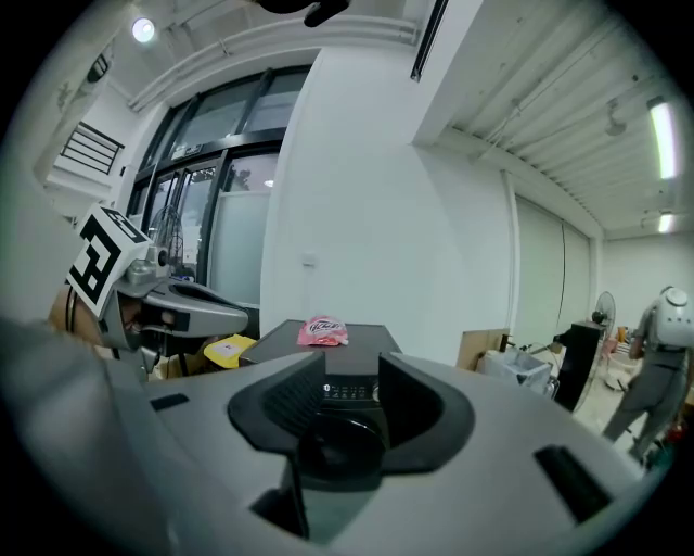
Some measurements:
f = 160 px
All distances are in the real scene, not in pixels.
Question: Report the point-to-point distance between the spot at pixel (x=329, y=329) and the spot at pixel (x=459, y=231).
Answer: 1.30 meters.

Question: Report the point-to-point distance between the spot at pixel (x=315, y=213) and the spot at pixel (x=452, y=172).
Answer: 1.30 meters.

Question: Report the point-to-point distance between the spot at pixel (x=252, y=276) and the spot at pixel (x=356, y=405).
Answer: 1.58 meters.

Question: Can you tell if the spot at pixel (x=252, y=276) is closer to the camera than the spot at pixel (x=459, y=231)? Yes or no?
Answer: No.

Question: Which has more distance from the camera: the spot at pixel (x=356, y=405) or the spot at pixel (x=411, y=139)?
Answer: The spot at pixel (x=411, y=139).

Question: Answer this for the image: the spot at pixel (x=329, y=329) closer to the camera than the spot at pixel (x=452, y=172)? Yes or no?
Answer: Yes.

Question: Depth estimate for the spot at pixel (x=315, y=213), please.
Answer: 1.21 meters.

